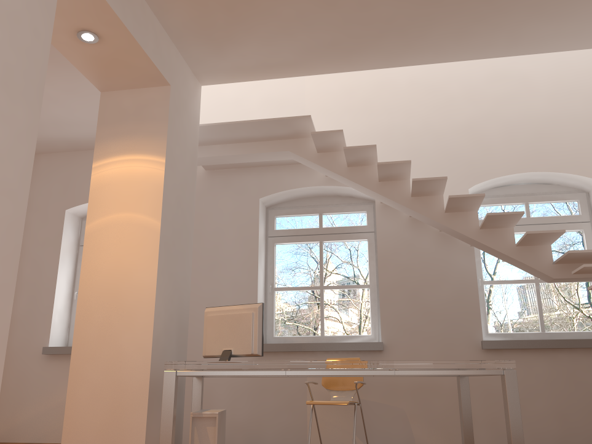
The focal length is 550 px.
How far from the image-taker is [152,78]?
4.44 meters

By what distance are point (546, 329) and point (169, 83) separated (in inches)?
227

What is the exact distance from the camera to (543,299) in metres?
7.35

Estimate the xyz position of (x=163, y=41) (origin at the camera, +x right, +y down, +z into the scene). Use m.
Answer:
(-1.08, -1.47, 4.43)

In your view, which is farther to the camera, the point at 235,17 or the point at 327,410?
the point at 327,410

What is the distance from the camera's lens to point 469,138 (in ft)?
19.6

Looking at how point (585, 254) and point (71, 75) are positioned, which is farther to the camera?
point (71, 75)

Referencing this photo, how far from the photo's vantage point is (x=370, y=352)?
18.1ft

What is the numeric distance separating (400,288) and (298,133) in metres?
1.91

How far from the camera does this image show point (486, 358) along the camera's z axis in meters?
5.31

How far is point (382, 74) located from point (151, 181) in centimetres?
329

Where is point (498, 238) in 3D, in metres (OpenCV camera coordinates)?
(1.84, 0.15, 4.96)

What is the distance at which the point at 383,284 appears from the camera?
5.69 metres

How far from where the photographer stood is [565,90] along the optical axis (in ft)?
19.4

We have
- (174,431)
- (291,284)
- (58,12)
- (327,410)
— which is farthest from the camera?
(291,284)

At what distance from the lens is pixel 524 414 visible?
5120 mm

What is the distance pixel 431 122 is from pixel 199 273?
10.2 ft

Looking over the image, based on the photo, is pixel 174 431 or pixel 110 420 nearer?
pixel 174 431

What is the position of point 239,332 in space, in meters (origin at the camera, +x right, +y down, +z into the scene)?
(-0.40, 0.79, 3.90)

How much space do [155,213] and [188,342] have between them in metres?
2.14

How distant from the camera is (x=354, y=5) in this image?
419 centimetres

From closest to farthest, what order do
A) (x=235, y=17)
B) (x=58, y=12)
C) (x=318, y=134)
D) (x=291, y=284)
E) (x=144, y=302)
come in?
(x=58, y=12) → (x=144, y=302) → (x=235, y=17) → (x=318, y=134) → (x=291, y=284)

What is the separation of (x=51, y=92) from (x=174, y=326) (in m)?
2.79
